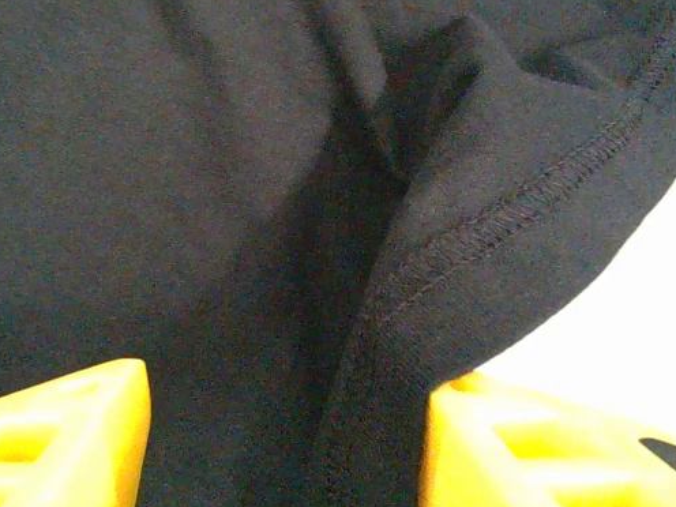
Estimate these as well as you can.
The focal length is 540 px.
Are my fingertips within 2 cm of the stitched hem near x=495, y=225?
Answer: Nope
